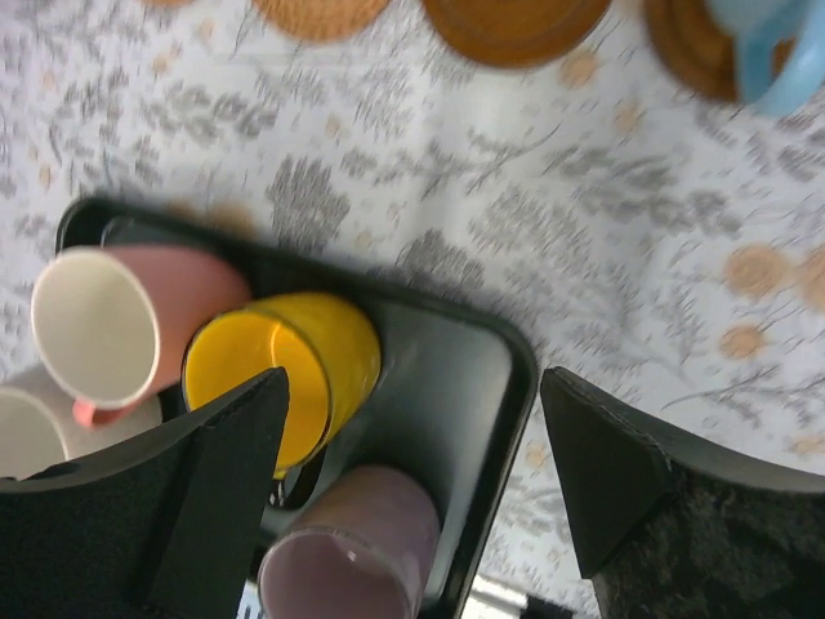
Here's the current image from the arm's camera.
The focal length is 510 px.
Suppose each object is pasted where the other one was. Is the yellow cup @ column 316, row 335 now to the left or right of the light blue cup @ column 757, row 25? Right
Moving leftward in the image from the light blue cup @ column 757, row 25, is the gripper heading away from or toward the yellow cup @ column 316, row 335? Toward
